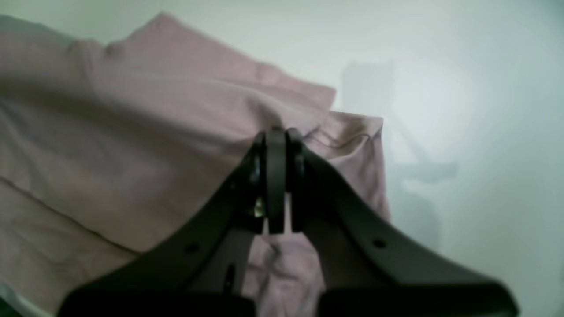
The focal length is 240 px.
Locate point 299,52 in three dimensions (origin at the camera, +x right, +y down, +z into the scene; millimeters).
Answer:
(15, -93, 211)

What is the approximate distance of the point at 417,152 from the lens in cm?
21.8

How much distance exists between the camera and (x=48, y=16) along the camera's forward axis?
209mm

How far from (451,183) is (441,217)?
0.107ft

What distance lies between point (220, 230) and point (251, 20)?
0.663 ft

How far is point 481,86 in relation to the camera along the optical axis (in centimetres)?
21.6

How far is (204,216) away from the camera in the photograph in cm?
6.9

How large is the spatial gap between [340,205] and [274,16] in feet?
0.65

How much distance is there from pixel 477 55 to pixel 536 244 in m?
0.19

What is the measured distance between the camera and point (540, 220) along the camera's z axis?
0.734 ft

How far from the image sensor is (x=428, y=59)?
21.3 cm

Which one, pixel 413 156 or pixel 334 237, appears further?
pixel 413 156

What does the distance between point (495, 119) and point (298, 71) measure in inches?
7.29

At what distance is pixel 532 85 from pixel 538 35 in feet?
0.15

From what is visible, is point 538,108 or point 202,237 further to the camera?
point 538,108

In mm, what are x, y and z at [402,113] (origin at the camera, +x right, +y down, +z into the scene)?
(107, -40, 215)

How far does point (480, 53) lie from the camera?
0.701 feet

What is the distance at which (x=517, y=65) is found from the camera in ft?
0.70

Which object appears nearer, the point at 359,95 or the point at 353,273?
the point at 353,273

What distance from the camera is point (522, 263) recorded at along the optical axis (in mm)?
226

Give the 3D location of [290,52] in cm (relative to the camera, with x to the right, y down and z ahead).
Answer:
(0.7, -9.3, 21.1)
